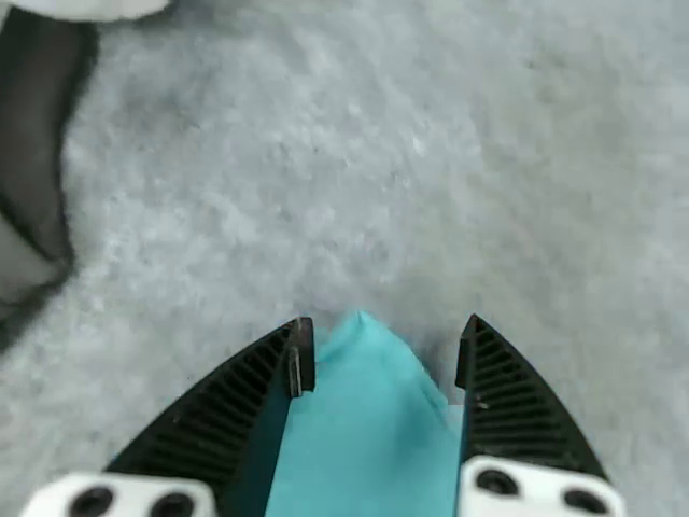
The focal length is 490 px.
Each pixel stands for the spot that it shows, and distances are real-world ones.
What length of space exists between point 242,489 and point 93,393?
0.259ft

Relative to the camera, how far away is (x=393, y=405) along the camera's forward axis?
5.53 inches

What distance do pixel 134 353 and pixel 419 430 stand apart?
8.5 centimetres

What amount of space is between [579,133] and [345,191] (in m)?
0.073

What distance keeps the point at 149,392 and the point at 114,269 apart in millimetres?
37

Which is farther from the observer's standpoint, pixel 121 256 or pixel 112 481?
pixel 121 256

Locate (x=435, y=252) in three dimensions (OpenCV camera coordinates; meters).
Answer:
(0.031, 0.000, 0.148)

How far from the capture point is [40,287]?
0.429 ft

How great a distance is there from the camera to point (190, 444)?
85 millimetres

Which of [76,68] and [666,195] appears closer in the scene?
[76,68]

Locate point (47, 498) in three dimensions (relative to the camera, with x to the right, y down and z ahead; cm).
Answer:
(-4.1, 3.5, 7.0)

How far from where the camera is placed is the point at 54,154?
0.123 m

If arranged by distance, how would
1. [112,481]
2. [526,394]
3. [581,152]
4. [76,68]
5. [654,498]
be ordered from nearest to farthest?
[112,481]
[526,394]
[76,68]
[581,152]
[654,498]

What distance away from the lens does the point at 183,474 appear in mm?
78

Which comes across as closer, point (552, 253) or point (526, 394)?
point (526, 394)

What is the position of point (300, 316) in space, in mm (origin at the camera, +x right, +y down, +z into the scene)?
(-9, 19, 145)

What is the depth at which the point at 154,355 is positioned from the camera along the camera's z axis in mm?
140

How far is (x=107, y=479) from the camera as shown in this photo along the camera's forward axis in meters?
0.074

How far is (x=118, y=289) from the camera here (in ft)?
0.442

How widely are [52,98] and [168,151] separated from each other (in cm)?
3.0

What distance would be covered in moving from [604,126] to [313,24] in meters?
0.091

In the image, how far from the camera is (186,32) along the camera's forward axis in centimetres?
12.6

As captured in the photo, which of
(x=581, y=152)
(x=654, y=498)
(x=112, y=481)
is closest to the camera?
(x=112, y=481)
